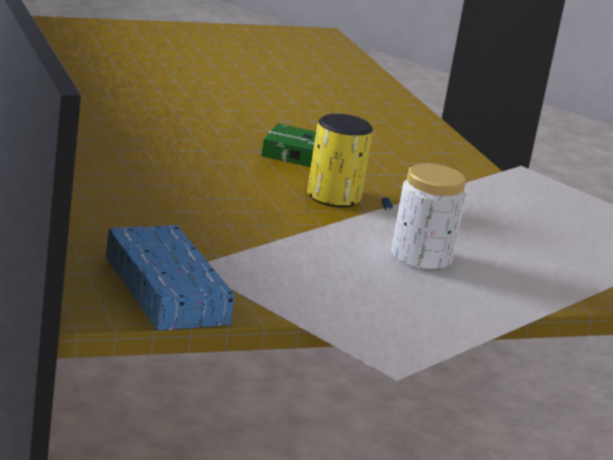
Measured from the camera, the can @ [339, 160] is 2.04 m away.
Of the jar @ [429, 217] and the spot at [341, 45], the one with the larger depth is the spot at [341, 45].
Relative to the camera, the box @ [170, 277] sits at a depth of 1.71 m.
